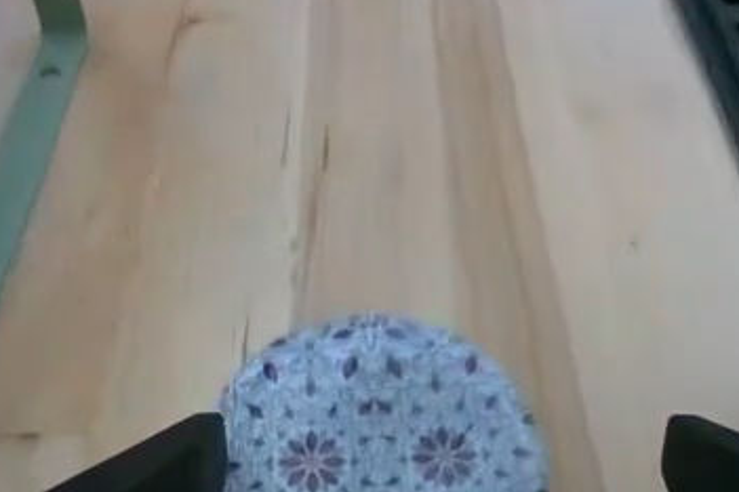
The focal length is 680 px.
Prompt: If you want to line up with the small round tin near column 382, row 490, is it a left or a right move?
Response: Left.

